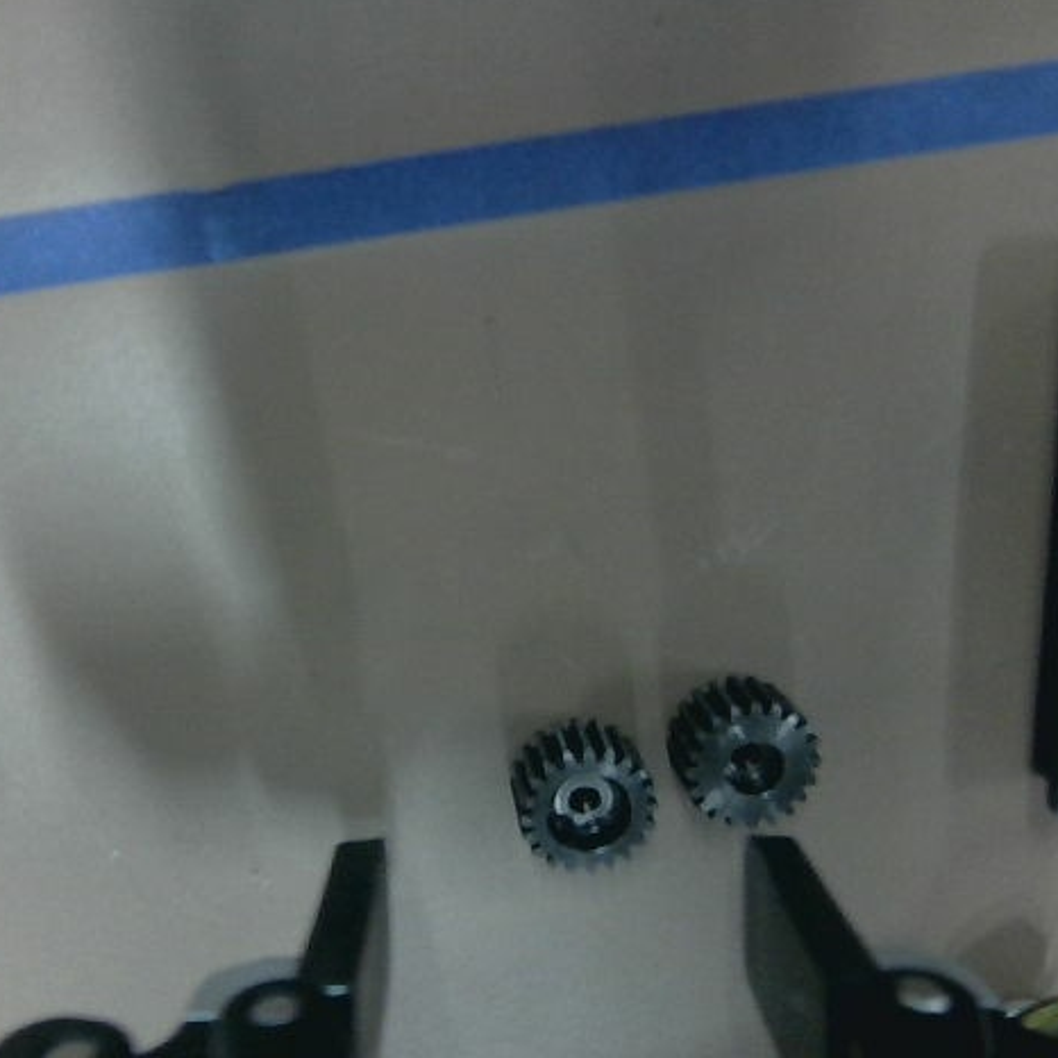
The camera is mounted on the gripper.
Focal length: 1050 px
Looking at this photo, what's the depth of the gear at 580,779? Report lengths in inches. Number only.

6

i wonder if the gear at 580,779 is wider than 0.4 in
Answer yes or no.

Yes.

